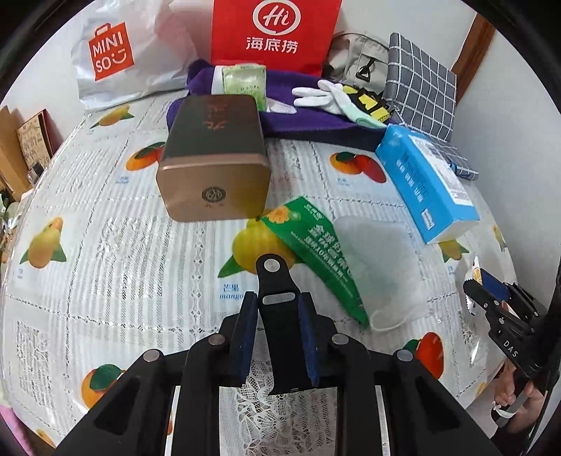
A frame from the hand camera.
**Which one's nearer, the green header at <316, 252> or the purple cloth at <297, 119>?**
the green header

**distance from camera to the black strap-like clip at <278, 315>? No need to be exact.**
114 mm

**What's the depth to the spot at pixel <351, 274>? No need to be exact.**
167 mm

**Checking: how far is the spot at pixel <417, 147> from my camera right now? No need to be exact.**
209 mm

